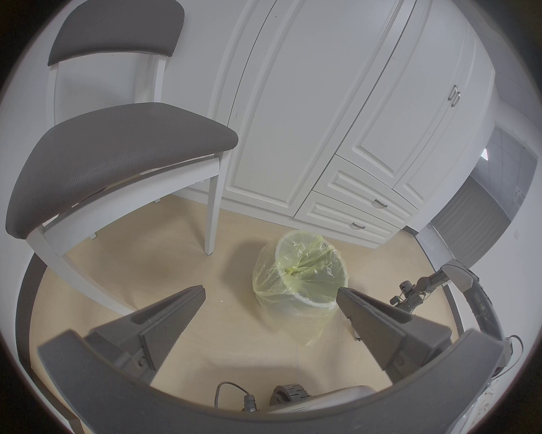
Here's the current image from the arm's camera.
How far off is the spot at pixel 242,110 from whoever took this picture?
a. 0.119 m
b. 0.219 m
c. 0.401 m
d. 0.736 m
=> c
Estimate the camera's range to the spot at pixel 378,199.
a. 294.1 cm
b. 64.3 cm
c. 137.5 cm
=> b
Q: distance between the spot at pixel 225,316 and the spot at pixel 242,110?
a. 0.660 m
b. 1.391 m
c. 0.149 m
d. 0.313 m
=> a
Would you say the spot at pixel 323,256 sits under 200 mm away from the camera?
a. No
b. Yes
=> a
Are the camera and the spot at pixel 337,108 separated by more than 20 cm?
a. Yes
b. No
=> a
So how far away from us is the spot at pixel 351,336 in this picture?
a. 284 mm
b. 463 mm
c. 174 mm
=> b
